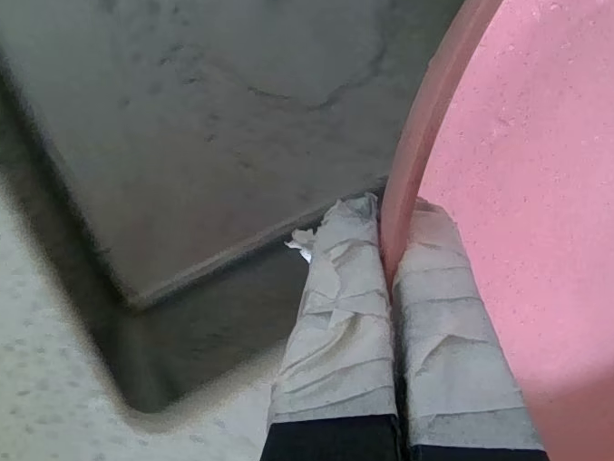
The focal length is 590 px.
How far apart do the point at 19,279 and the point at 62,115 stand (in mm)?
238

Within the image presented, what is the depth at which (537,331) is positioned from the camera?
17.9 centimetres

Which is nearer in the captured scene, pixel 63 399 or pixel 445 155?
pixel 445 155

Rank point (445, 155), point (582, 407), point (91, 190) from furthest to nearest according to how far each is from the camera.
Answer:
point (91, 190)
point (582, 407)
point (445, 155)

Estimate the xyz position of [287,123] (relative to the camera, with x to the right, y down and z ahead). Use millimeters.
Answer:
(-16, -88, 492)

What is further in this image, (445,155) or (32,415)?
(32,415)

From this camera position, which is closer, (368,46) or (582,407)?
(582,407)

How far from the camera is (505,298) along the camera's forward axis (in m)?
0.17

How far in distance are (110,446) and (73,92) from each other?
0.951 feet

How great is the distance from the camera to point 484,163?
15.0cm

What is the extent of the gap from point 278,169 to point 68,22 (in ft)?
0.62

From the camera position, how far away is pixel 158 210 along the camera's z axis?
0.45 meters

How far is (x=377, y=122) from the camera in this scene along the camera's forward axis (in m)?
0.52

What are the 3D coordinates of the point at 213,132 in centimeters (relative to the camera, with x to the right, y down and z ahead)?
(-7.3, -7.6, 46.9)

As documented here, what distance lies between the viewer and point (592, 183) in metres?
0.17

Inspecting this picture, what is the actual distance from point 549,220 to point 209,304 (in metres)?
0.31

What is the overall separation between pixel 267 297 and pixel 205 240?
65mm

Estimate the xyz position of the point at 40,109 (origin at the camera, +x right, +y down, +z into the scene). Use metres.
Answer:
(-0.188, -0.086, 0.424)

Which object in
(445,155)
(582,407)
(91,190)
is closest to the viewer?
(445,155)

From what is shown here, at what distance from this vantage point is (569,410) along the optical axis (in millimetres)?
193

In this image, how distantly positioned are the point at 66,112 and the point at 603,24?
0.38 metres

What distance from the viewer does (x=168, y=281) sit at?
17.49 inches

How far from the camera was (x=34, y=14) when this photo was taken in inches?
16.75
